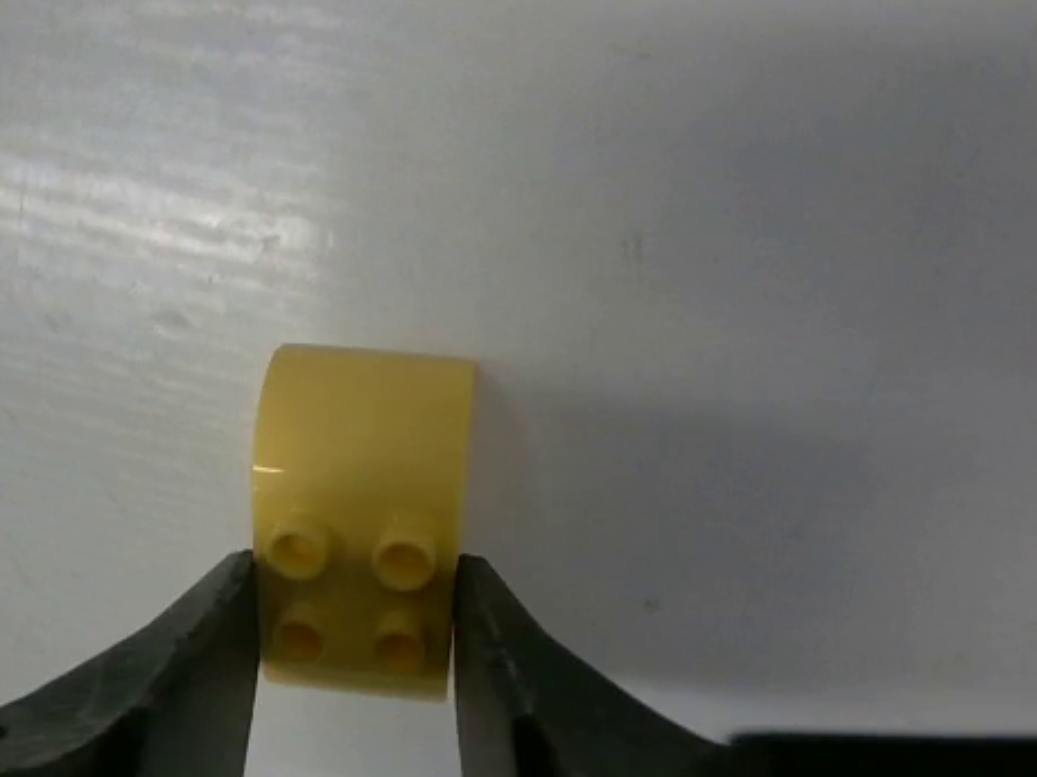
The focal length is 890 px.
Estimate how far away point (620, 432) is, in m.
0.139
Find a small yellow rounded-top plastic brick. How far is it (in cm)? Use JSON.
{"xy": [362, 432], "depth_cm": 12.5}
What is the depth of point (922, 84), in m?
0.112
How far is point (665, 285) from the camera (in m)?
0.128
